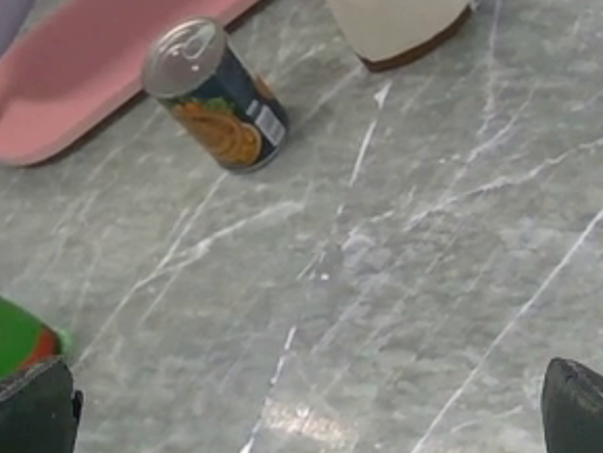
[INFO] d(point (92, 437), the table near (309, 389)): 19 cm.
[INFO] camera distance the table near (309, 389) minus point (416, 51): -9 cm.
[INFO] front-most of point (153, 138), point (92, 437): Point (92, 437).
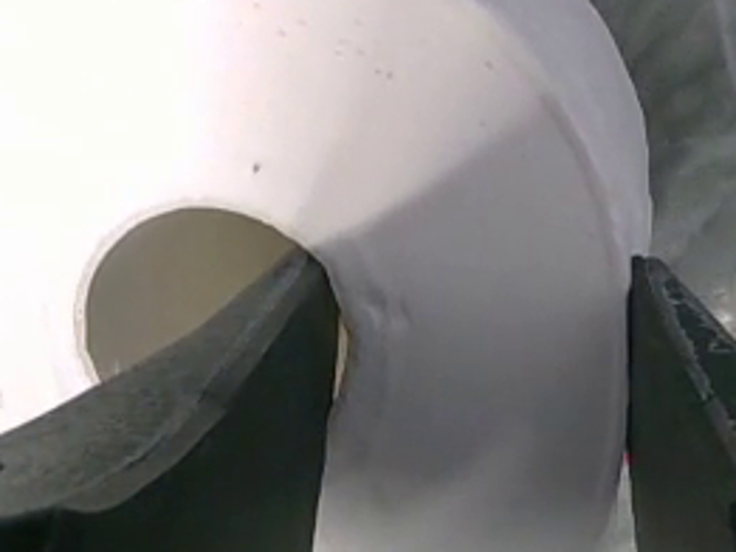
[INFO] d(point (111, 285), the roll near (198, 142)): 2 cm.
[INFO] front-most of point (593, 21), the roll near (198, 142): The roll near (198, 142).
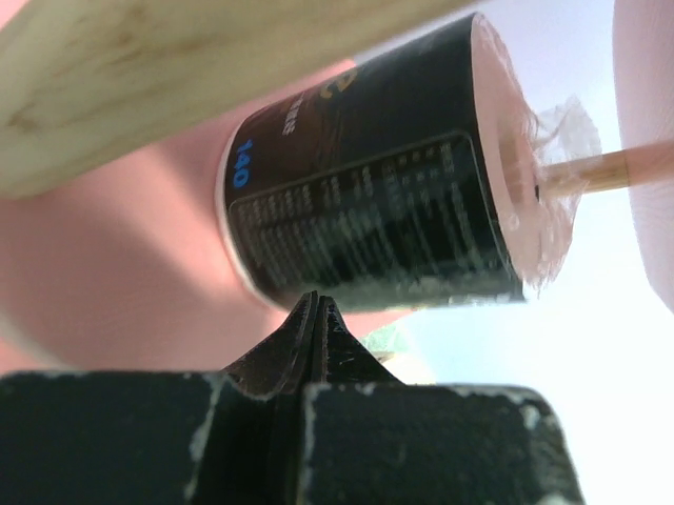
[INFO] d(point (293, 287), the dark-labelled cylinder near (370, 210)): 5 cm.
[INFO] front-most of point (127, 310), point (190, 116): Point (190, 116).
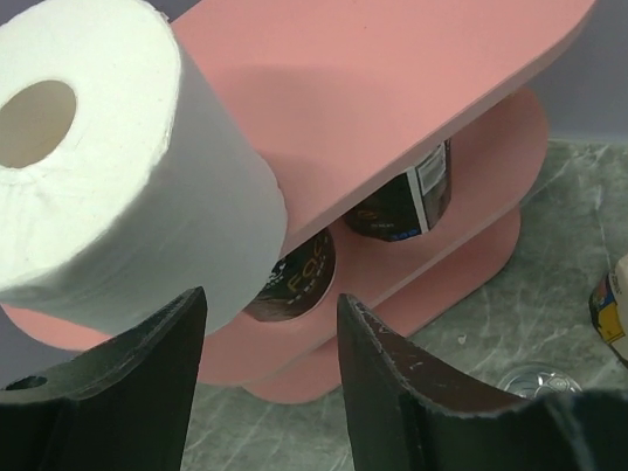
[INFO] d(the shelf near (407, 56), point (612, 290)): 33 cm.
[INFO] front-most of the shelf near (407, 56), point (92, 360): Point (92, 360).
